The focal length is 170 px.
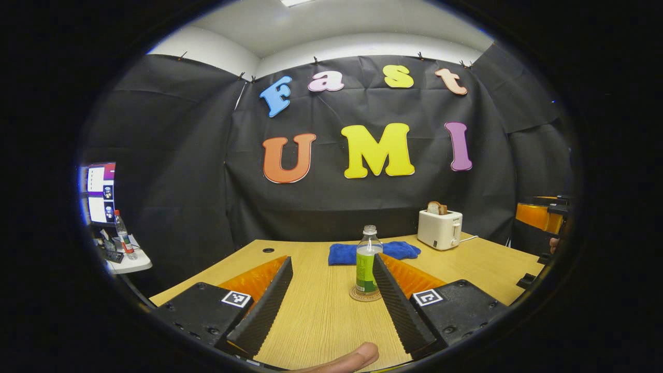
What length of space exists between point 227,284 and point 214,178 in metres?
0.817

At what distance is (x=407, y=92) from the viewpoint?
0.688 m

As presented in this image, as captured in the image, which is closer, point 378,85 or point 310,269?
point 310,269

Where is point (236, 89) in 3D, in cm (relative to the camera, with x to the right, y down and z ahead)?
(-65.9, -78.3, 79.7)

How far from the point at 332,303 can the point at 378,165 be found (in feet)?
2.011

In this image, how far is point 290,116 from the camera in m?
0.785

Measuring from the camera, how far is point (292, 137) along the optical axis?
76.6 cm

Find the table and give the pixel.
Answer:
(320, 316)

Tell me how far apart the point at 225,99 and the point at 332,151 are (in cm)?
81.7

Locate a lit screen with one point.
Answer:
(99, 192)

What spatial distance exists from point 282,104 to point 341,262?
93.4 cm

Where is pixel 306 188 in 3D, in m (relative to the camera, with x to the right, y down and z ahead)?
(-0.110, 0.001, 0.722)

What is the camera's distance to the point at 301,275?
15.90 inches

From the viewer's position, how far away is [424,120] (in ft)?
2.206

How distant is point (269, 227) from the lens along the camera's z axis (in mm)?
752

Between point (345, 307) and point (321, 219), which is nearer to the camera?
point (345, 307)

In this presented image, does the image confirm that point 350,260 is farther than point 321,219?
No

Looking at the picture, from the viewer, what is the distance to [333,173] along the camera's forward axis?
713mm

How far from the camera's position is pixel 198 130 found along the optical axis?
0.590 meters
